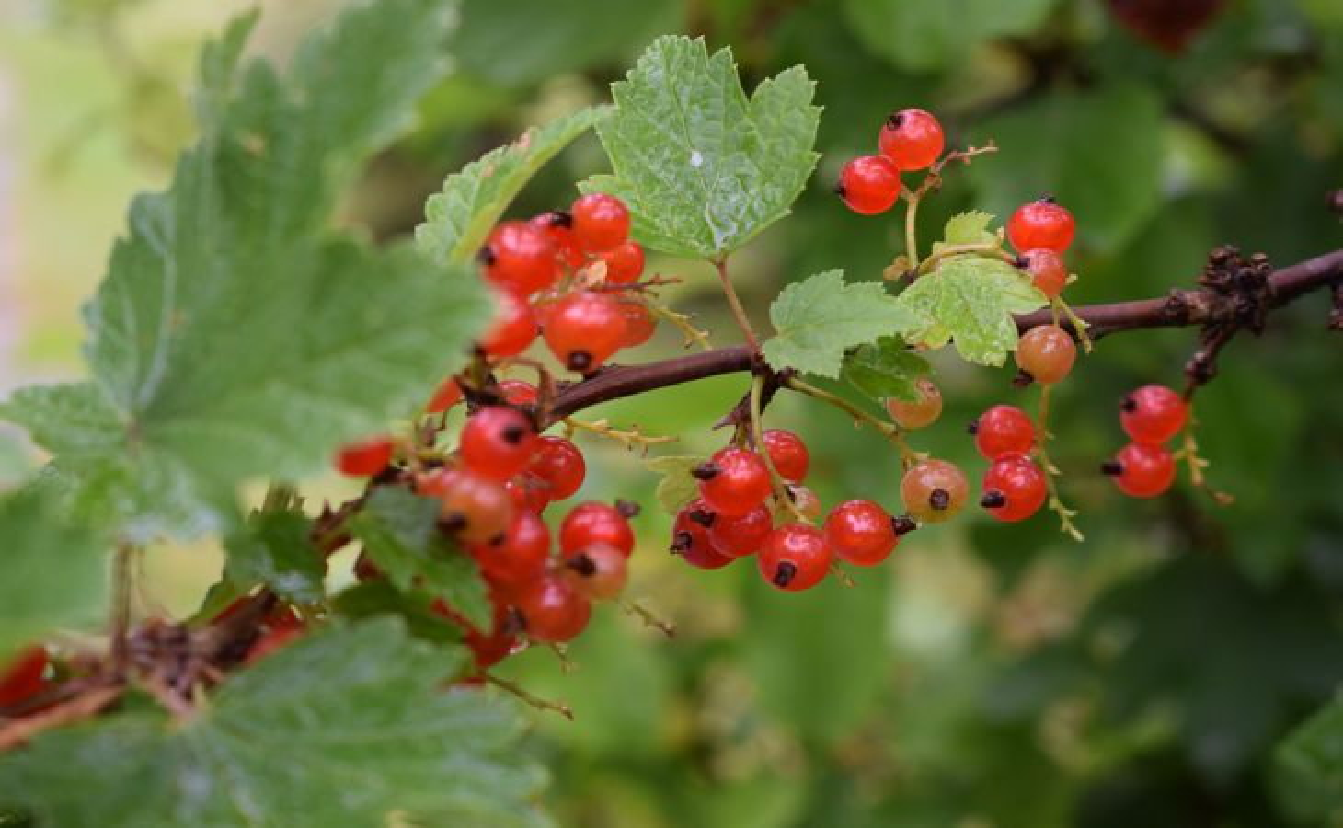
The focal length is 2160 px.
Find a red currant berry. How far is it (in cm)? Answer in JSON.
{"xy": [468, 503], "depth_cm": 22.3}
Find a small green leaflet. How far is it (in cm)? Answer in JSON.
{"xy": [705, 148], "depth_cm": 25.5}
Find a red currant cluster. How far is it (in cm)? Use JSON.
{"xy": [1147, 440], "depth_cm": 27.3}
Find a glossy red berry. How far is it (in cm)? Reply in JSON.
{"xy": [585, 330], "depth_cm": 23.4}
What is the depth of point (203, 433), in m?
0.21
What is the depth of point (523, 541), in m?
0.23
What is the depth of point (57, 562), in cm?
20.6
